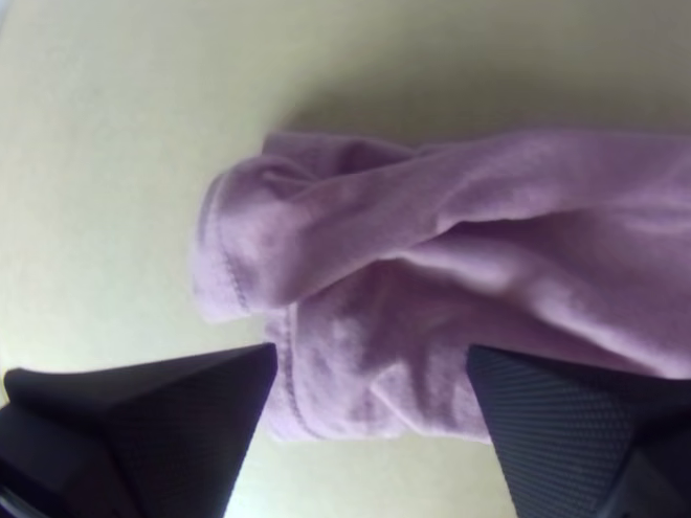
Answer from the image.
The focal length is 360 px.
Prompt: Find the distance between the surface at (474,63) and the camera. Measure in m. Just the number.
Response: 0.127

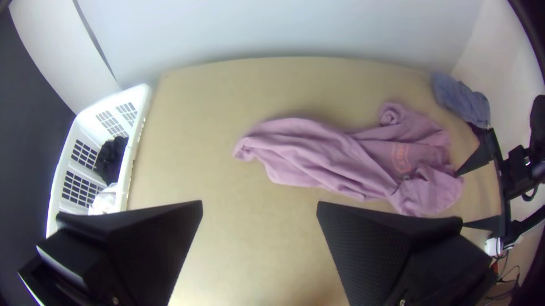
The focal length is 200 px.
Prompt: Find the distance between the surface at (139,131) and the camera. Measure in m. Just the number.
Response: 0.407

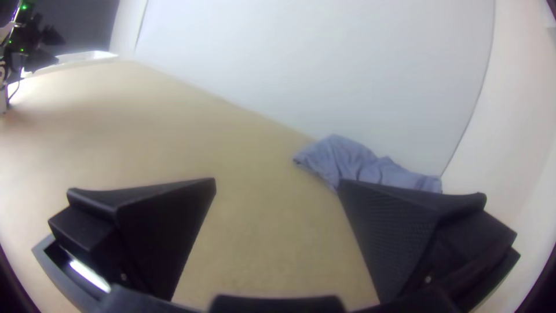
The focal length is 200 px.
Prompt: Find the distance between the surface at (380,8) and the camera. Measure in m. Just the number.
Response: 0.546

